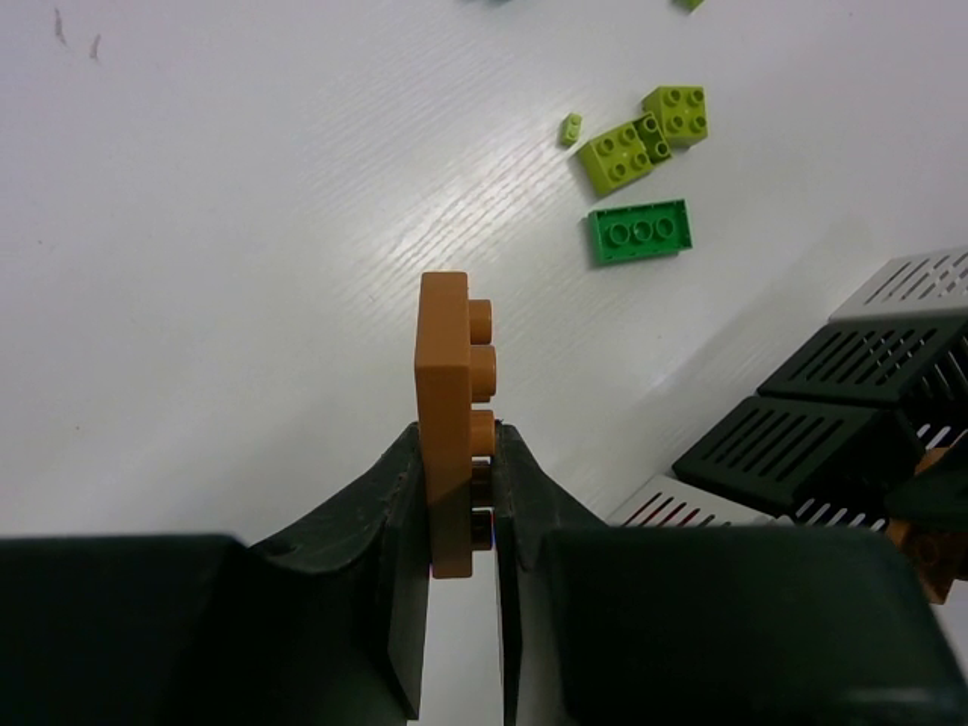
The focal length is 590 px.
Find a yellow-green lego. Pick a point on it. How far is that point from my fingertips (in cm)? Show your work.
Where the fingertips would meet: at (462, 437), depth: about 14.9 cm
Yellow-green lego: at (676, 106), depth: about 36.2 cm
Ahead = object depth - fingertip depth = 36.2 - 14.9 = 21.3 cm
Right of the fingertips: about 12.2 cm
Down from the fingertips: about -17.6 cm
Distance = sqrt(ahead^2 + right^2 + down^2) = sqrt(21.3^2 + 12.2^2 + (-17.6)^2) = 30.2 cm
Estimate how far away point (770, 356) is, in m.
0.402
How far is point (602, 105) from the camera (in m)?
0.368
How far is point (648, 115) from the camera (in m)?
0.357
